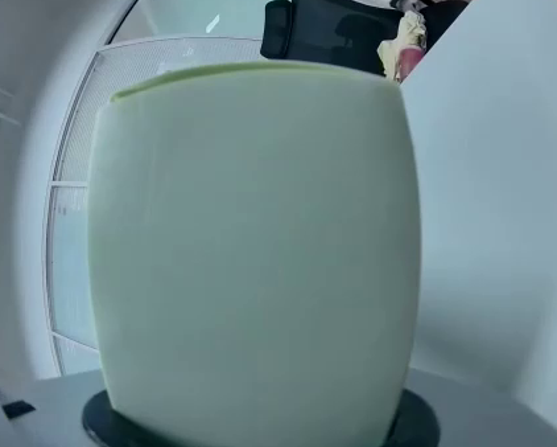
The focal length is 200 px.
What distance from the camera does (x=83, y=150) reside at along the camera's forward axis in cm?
88.2

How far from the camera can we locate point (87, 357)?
79.3 cm

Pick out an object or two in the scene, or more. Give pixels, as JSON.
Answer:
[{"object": "board", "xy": [251, 251]}]

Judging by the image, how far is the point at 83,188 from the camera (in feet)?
2.872

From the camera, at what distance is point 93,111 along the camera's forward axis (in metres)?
0.896

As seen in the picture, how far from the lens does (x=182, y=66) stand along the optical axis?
995 mm

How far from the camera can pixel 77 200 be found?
2.842 ft
